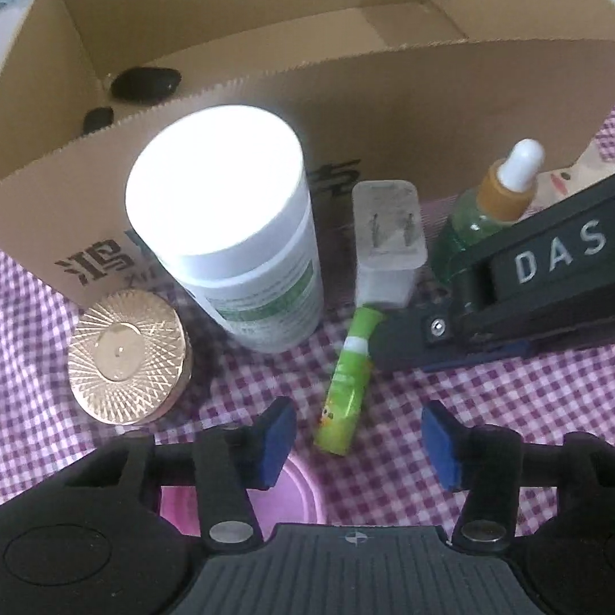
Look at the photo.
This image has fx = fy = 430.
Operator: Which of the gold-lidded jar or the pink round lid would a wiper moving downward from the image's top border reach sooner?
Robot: the gold-lidded jar
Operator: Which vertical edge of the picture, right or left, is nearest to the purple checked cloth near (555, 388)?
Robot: right
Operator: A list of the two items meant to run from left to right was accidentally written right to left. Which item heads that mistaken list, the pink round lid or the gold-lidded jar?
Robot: the pink round lid
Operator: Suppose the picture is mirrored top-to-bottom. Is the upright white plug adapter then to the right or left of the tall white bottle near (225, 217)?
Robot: right
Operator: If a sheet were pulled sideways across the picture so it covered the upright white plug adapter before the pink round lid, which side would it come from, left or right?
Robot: right
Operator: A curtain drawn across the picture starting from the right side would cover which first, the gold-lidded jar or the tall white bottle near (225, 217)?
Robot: the tall white bottle
